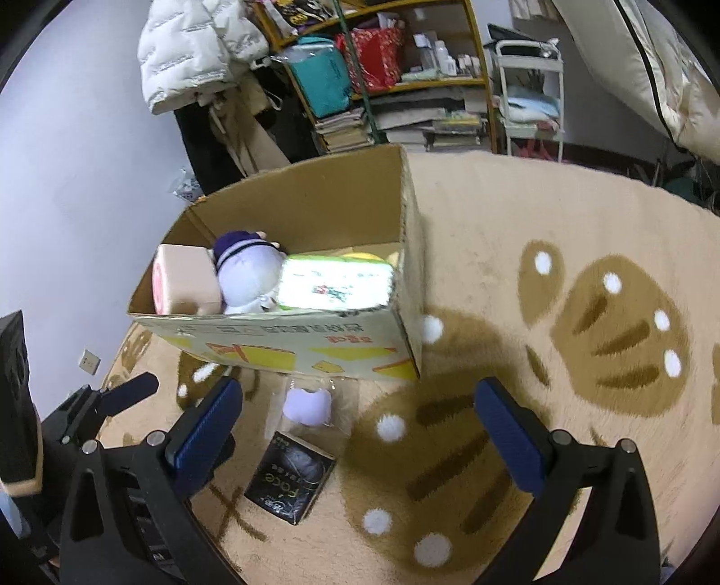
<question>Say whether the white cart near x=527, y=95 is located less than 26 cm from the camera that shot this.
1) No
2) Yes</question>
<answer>1</answer>
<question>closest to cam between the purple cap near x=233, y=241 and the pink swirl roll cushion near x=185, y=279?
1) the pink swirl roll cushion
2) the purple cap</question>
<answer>1</answer>
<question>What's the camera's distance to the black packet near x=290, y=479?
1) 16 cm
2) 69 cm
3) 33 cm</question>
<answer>1</answer>
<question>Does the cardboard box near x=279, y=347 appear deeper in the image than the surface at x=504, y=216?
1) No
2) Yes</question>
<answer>1</answer>
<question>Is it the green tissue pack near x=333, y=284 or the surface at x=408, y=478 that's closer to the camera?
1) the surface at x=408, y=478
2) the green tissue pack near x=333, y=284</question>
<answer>2</answer>
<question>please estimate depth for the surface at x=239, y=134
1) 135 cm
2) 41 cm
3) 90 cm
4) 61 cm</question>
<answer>3</answer>
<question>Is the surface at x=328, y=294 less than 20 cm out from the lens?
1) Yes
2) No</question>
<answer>1</answer>
